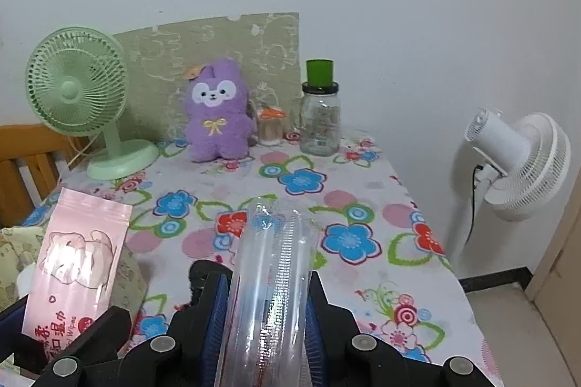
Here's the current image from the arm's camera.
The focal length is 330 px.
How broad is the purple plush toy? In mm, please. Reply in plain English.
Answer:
The width across the purple plush toy works out to 124 millimetres.
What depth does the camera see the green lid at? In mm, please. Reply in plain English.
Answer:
Seen from the camera, the green lid lies at a depth of 558 millimetres.
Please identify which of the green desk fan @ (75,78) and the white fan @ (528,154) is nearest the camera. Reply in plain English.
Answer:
In the depth comparison of the green desk fan @ (75,78) and the white fan @ (528,154), the closer one is the green desk fan.
